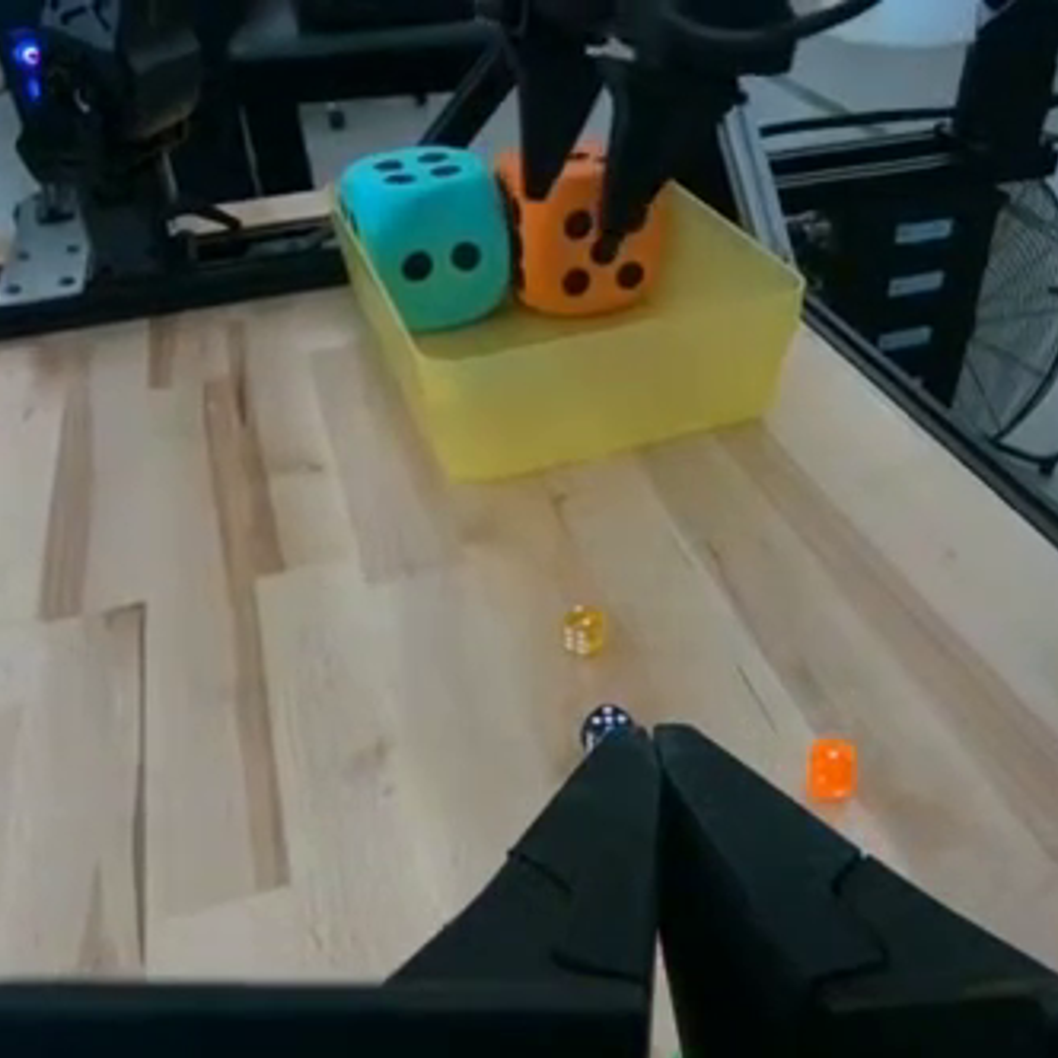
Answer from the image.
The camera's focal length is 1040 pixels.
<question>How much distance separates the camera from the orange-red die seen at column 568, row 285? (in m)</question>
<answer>~0.583 m</answer>
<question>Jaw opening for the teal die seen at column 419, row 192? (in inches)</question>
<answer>~3.2 in</answer>
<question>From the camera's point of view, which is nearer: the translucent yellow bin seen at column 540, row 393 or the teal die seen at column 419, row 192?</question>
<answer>the translucent yellow bin</answer>
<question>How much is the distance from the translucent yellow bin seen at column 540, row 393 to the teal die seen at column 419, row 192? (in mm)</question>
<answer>~167 mm</answer>
